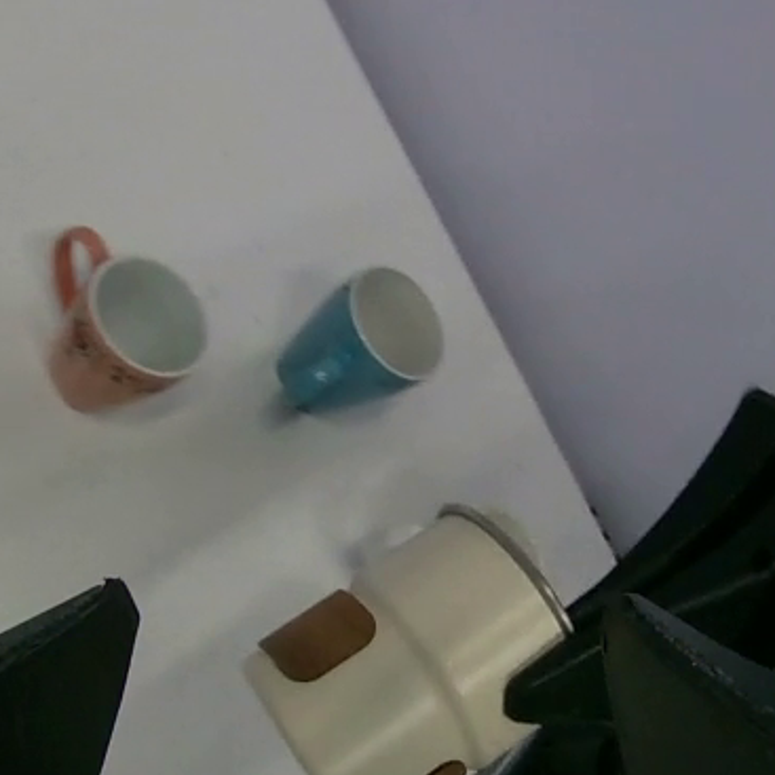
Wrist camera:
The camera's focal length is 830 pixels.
If the picture were rotated 90 degrees clockwise, would the salmon-pink mug appear above or below the light blue cup? Above.
From the camera's spot, on which side of the light blue cup should I tell someone to look for the salmon-pink mug, left or right? Left.
